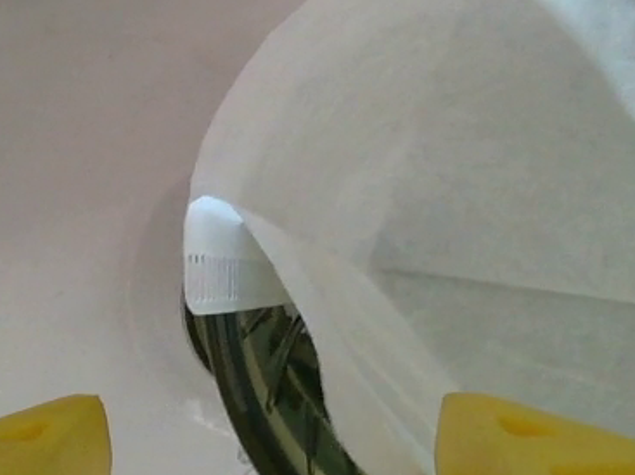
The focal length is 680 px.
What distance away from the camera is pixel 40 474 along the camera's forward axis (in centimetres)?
7.0

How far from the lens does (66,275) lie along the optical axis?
10.65 inches

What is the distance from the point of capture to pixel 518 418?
8.6cm

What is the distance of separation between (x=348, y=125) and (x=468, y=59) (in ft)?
0.075

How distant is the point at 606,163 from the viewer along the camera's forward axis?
0.395 ft

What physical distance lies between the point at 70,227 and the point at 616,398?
0.706 ft

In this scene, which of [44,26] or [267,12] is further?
[267,12]

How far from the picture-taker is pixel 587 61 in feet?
0.372

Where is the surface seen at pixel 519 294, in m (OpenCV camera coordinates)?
(0.036, 0.010, 0.126)

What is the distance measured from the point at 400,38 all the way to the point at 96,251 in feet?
0.664

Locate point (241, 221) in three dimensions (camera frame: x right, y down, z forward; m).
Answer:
(-0.010, -0.002, 0.089)

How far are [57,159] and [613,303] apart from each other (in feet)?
0.729

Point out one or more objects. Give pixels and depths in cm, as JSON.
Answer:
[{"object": "dripper", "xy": [296, 453], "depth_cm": 9.9}]

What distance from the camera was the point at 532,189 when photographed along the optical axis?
122 millimetres

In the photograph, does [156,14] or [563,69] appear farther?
[156,14]

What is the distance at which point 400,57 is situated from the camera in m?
0.107

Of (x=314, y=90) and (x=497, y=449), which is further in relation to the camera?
(x=314, y=90)

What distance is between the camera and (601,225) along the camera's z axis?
12.3 cm
